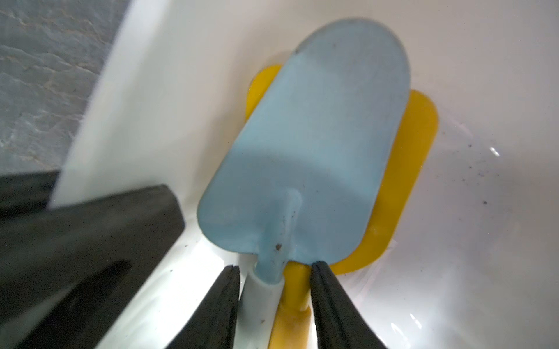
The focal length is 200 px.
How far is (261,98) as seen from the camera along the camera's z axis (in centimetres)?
8.2

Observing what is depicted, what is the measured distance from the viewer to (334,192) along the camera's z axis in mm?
84

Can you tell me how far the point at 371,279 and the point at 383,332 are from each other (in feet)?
0.10

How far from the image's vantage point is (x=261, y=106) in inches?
3.07

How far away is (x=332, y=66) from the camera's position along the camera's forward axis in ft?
0.24

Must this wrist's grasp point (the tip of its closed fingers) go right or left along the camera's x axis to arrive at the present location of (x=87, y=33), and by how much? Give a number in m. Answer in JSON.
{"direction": "left", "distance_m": 0.103}

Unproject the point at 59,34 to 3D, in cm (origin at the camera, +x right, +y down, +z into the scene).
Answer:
(-11.8, -6.9, 10.6)

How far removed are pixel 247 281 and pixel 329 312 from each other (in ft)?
0.11

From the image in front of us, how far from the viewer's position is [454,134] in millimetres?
98

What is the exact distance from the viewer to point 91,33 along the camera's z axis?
0.346ft

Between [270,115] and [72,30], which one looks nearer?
[270,115]

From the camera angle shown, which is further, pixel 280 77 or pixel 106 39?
pixel 106 39

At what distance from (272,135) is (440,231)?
0.340ft

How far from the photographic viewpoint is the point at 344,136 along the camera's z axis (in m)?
0.08

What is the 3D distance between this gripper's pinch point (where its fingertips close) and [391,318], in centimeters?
7.4

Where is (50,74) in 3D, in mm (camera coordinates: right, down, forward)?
(-126, -50, 109)

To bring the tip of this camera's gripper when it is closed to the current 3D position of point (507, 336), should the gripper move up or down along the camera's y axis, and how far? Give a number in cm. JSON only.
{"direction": "down", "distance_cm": 3.6}

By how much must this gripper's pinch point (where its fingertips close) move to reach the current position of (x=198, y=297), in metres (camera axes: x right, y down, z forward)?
(-0.044, 0.016, 0.015)

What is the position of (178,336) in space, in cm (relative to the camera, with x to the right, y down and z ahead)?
(-3.0, 4.8, 6.1)

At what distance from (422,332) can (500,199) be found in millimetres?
80

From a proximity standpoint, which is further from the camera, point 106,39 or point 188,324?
point 106,39

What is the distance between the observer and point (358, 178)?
82 mm

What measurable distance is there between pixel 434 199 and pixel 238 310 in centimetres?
10.9

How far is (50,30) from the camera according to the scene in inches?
4.17

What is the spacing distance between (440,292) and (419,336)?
0.03 m
